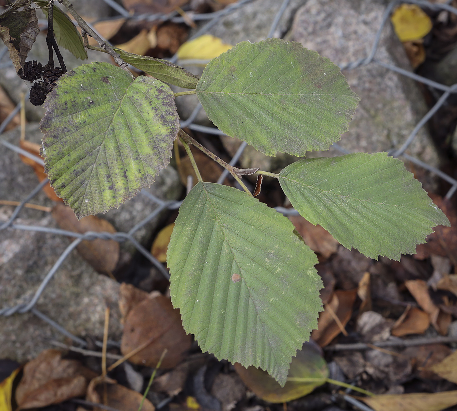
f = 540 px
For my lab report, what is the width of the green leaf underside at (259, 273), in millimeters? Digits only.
54
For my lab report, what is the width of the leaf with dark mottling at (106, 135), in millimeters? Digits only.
49
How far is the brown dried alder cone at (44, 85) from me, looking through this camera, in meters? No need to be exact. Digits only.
0.19
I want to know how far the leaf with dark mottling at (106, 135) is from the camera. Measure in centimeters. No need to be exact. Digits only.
18
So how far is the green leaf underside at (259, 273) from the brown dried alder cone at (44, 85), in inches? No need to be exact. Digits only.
4
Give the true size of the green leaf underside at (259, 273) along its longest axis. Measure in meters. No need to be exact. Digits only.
0.08
